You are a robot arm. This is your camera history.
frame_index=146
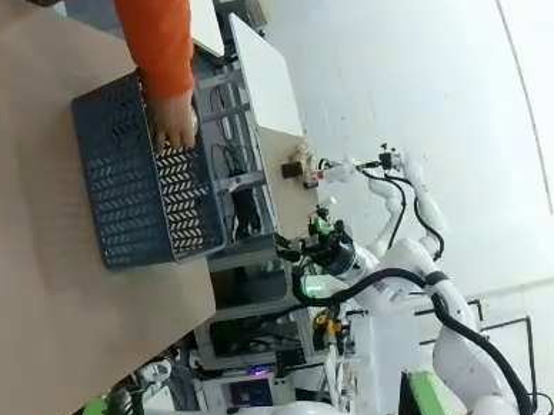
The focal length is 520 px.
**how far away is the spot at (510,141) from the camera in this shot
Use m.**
3.93 m

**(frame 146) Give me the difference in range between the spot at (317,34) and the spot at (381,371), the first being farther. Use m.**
1.86 m

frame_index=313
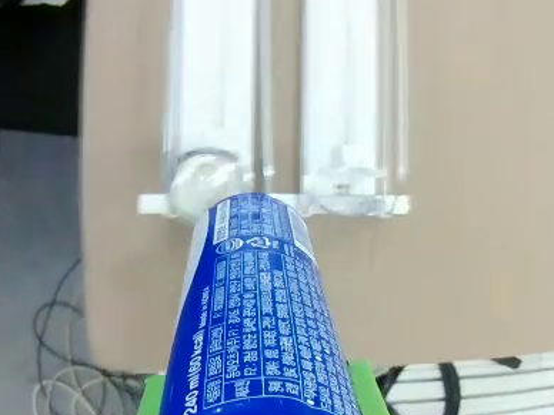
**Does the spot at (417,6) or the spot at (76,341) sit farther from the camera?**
The spot at (76,341)

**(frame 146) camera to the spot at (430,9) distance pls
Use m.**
4.03 m

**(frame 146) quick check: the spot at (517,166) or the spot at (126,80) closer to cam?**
The spot at (126,80)

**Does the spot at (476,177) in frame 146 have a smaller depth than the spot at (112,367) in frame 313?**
No

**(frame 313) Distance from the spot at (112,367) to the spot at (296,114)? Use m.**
0.30 m

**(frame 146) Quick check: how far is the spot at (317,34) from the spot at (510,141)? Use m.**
1.86 m

